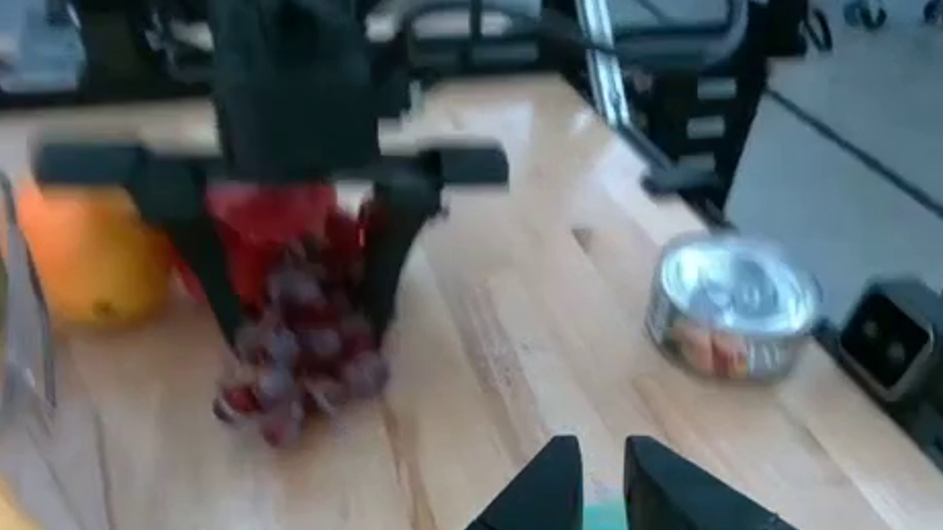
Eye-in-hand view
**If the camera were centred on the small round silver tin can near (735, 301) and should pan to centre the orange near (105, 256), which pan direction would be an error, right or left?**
right

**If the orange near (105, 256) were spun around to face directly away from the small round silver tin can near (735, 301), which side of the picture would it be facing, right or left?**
left

